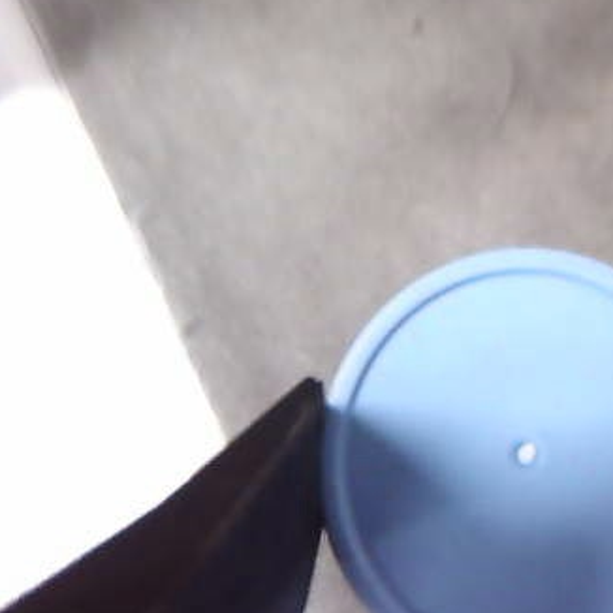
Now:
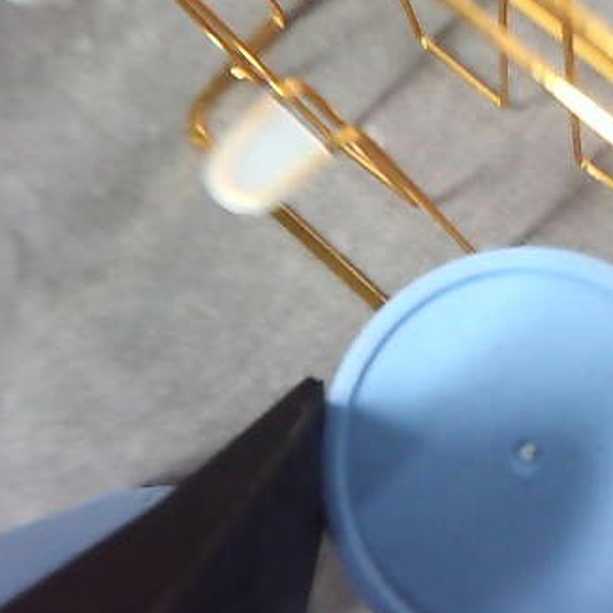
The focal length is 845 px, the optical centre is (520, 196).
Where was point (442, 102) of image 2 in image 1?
out of view
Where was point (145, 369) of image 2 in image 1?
[610, 206]
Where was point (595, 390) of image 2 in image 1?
moved
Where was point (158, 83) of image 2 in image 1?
out of view
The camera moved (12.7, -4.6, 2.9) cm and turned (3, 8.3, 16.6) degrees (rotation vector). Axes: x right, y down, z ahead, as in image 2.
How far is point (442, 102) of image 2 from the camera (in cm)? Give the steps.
In image 1: out of view, so can't triangulate
Estimated depth ≈ 33.0 cm
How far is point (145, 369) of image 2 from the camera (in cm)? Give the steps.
In image 1: (610, 206)
Lens distortion: small
Corrected for the turn = (610, 206) rotated by (-3, -8.3, -16.6) degrees = (494, 241)
Disparity in x = 494 - 145 = 349 px
Pixels from centre = 494 - 520 = -26 px
Depth = (focal length * move right - pixels from centre * move ahead) / disparity = (845 * 12.7 - (-26) * 2.9) / 349 = (10731.5 - (-75.4)) / 349 = 10806.9 / 349 = 31.0 cm
